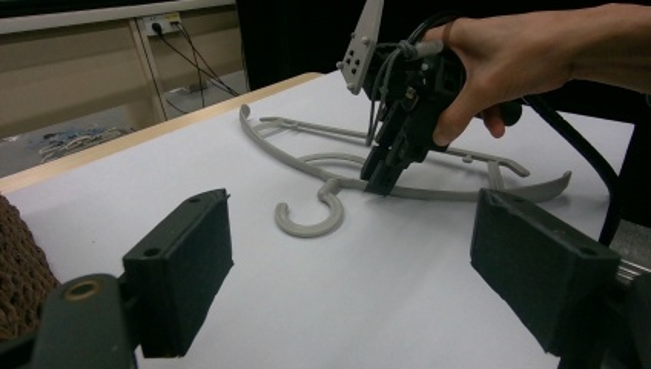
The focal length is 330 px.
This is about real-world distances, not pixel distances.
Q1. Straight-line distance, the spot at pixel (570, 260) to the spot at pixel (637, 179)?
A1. 107.2 centimetres.

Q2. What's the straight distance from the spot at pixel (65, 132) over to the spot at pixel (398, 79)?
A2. 221.6 centimetres.

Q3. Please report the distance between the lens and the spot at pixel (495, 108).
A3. 27.8 centimetres.

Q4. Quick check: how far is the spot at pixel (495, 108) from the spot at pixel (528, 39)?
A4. 7.1 centimetres.

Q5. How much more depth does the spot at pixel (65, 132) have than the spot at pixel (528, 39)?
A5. 163.7 centimetres.

